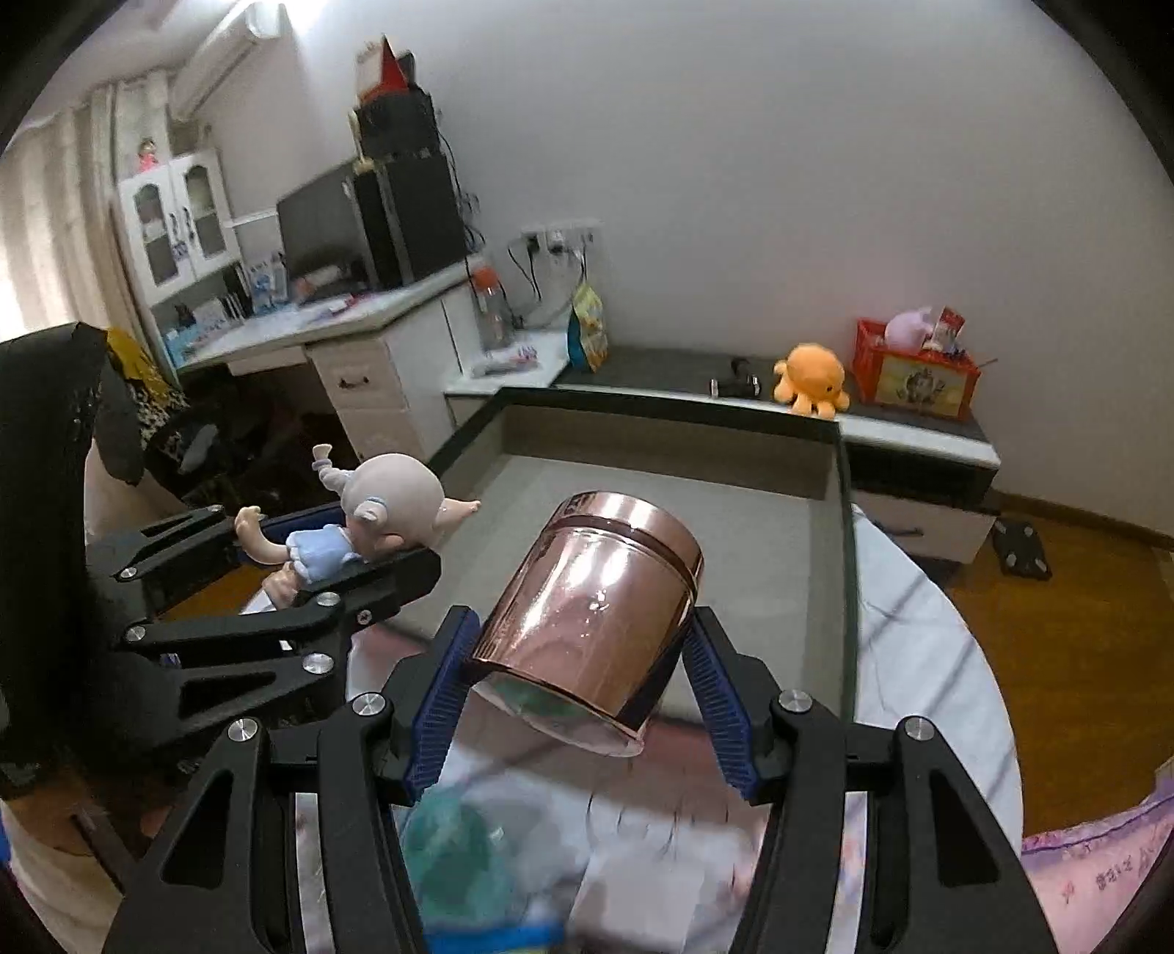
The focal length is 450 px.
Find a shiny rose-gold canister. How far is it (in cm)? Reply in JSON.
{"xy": [588, 617], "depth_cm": 9.3}
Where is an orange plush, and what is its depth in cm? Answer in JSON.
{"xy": [813, 372], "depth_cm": 88.3}
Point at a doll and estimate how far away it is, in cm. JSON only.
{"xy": [397, 505], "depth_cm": 15.3}
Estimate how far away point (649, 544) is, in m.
0.106
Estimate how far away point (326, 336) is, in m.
0.960
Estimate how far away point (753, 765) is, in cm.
6.3
